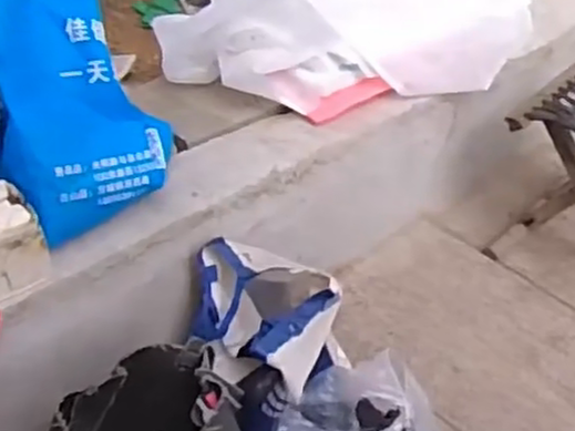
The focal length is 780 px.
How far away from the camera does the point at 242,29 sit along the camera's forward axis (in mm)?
1346

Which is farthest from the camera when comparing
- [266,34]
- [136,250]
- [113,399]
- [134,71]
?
[134,71]

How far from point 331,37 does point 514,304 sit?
550 mm

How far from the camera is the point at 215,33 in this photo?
1375 millimetres

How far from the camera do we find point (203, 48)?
138.5 centimetres

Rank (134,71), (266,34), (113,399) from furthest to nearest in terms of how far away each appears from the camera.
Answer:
(134,71) > (266,34) > (113,399)

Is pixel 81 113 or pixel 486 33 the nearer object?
pixel 81 113

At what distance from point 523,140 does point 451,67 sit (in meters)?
0.34

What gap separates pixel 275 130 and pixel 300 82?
10.6 centimetres

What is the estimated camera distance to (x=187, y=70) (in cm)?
141.3

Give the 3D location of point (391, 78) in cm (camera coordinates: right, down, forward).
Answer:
(18.0, -23.8, 135.2)

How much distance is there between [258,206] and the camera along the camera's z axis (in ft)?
4.09

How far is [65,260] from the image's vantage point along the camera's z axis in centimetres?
110.3

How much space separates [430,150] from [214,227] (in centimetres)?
45.8

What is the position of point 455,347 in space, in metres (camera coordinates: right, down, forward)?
(0.269, 0.211, 1.251)

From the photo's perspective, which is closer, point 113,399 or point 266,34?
point 113,399

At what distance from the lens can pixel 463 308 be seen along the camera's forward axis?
1.32m

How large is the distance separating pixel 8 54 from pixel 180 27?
396 millimetres

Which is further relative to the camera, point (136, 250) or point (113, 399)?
point (136, 250)

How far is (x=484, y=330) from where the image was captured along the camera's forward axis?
1.28m

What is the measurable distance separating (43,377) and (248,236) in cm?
37.9

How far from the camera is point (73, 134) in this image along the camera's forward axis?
3.485 feet

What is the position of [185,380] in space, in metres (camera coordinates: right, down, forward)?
(-0.137, 0.222, 1.047)
